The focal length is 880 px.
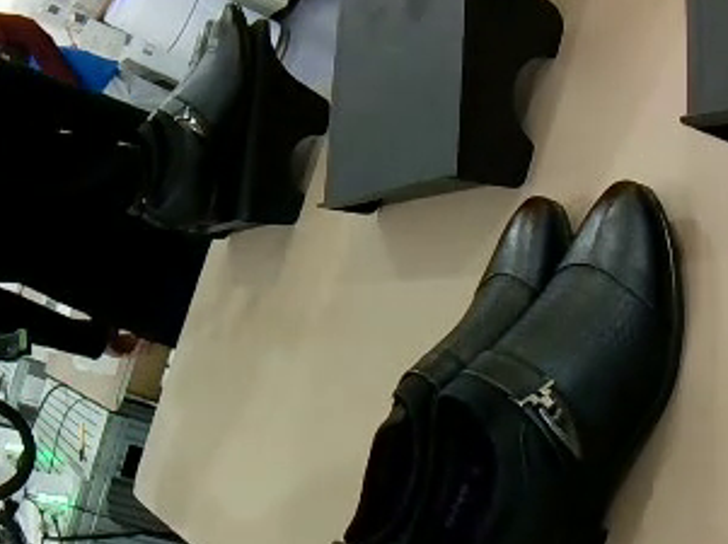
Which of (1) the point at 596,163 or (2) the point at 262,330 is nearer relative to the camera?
(1) the point at 596,163

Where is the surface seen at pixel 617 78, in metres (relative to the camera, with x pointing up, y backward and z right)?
(0.143, -0.606, 0.182)

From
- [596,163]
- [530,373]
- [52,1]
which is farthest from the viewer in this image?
[52,1]

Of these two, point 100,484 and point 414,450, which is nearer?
point 414,450

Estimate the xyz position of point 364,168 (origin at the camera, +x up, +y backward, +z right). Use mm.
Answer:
(90, -751, 0)

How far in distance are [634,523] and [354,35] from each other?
1.717ft

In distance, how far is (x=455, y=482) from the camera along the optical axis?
45.7 centimetres

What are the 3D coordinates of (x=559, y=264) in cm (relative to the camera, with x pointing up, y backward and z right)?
(0.6, -54.6, 12.4)

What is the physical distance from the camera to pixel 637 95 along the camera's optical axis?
580mm

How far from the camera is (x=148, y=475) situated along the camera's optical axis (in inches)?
45.22

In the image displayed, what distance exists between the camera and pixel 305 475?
774 millimetres

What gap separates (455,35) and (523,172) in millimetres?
117

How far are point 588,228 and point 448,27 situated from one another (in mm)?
227

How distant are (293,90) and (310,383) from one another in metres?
0.38

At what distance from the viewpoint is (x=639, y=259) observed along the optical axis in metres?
0.48

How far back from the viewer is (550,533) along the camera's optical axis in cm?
43.4

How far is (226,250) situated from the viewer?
3.911 ft

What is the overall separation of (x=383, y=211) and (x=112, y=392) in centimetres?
148.0

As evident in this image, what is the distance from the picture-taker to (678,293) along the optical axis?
18.76 inches

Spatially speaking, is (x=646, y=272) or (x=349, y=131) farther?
(x=349, y=131)

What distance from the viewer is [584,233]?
510 mm

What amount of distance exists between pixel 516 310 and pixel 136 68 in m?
4.65

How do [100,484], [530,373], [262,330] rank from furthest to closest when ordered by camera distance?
[100,484]
[262,330]
[530,373]
